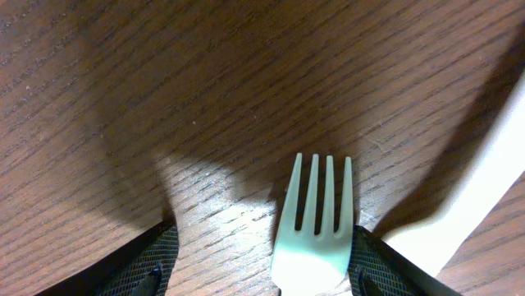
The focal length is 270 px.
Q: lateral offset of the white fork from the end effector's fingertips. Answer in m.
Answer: Right by 0.017m
